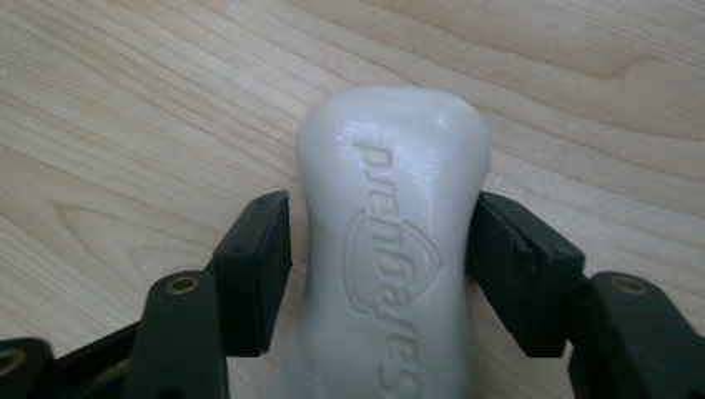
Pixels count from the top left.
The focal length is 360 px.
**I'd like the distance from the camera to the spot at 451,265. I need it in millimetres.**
75 millimetres from the camera.

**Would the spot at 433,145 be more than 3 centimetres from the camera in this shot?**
Yes

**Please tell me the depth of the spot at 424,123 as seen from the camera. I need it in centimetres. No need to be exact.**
Maybe 8 centimetres.

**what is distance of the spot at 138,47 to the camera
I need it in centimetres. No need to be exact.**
Maybe 13 centimetres.

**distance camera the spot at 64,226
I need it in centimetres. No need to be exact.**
Approximately 12 centimetres.

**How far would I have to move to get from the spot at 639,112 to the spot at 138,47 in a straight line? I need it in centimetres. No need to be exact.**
It comes to 17 centimetres.

